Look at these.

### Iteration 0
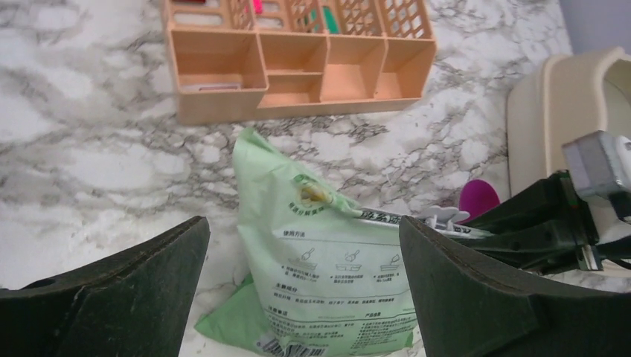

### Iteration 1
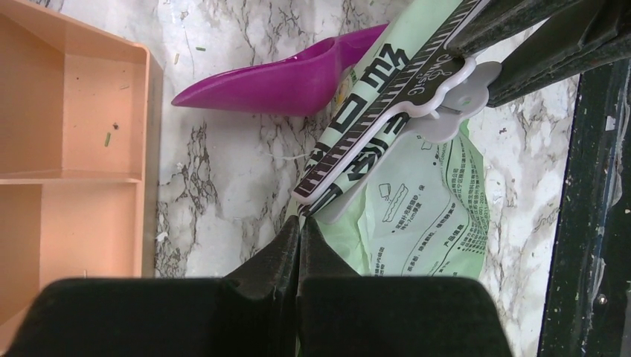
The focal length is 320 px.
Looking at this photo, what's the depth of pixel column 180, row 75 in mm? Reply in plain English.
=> Roughly 239 mm.
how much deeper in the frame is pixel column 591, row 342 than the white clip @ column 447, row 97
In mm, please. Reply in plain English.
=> About 252 mm further away.
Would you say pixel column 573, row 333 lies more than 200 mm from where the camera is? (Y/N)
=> Y
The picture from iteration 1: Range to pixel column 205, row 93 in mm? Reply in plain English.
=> Roughly 193 mm.
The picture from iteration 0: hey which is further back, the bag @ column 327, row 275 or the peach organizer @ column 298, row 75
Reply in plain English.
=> That would be the peach organizer.
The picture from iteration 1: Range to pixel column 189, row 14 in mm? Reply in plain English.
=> Close to 238 mm.
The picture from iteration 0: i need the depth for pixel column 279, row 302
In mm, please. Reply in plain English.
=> Around 283 mm.
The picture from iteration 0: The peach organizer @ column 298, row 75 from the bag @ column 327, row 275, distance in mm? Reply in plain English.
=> approx 224 mm
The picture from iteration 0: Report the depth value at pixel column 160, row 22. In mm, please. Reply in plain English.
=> About 378 mm.
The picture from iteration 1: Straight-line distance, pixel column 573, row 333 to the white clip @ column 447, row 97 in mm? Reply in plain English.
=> roughly 409 mm
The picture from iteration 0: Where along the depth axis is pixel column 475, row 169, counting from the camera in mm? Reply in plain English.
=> Close to 538 mm.
